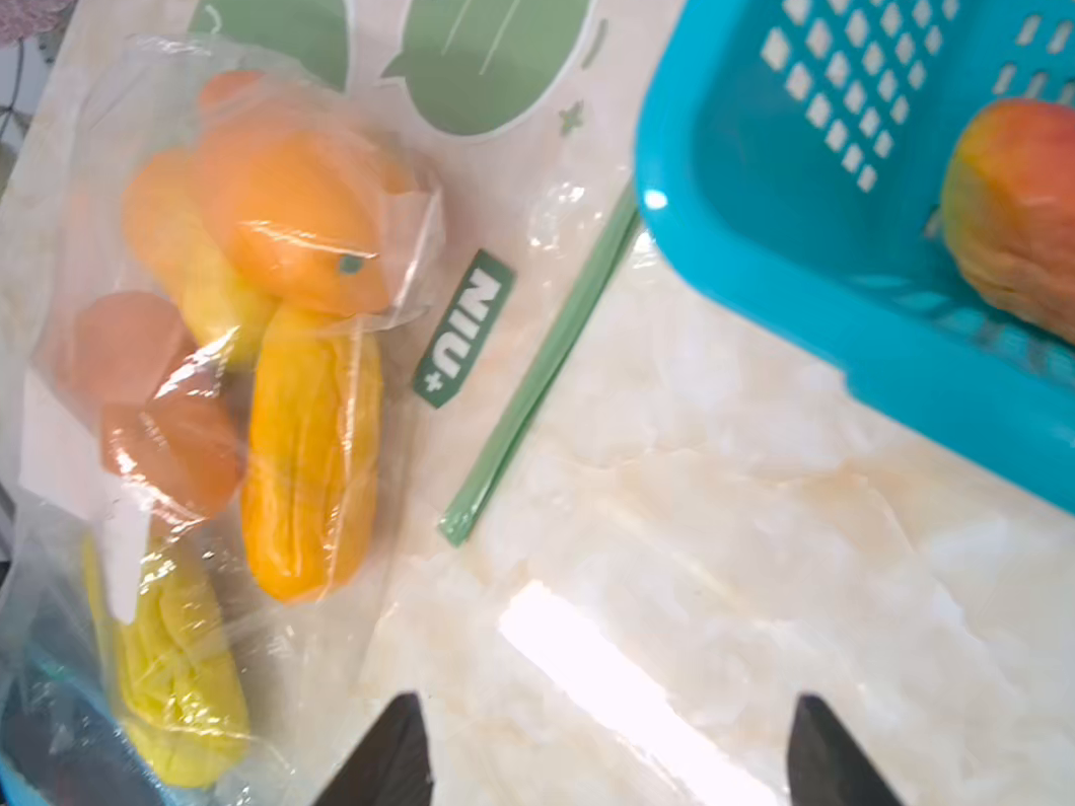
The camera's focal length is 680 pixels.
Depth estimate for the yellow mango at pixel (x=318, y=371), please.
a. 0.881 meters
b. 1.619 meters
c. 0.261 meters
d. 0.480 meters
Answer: c
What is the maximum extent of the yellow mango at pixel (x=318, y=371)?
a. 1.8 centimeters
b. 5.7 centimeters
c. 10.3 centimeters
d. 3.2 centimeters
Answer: c
